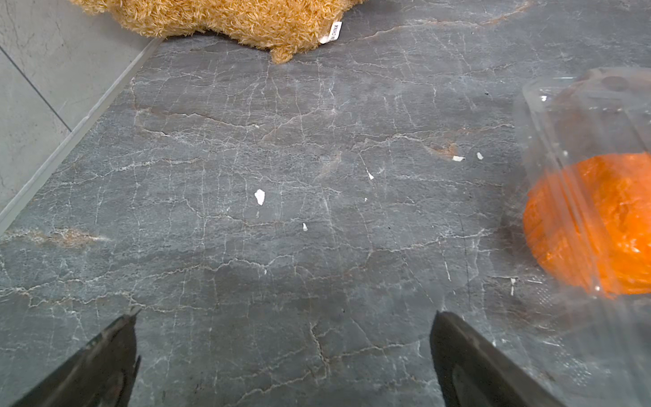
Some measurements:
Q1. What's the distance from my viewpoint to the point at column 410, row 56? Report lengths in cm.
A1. 25.7 cm

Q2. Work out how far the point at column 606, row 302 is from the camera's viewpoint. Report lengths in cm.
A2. 16.7 cm

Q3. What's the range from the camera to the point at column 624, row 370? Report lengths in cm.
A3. 15.4 cm

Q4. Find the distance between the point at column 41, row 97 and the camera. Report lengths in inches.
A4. 8.3 in

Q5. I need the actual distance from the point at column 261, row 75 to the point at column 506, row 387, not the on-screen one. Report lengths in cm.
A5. 23.3 cm

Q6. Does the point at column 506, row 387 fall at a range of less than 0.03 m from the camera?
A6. Nope

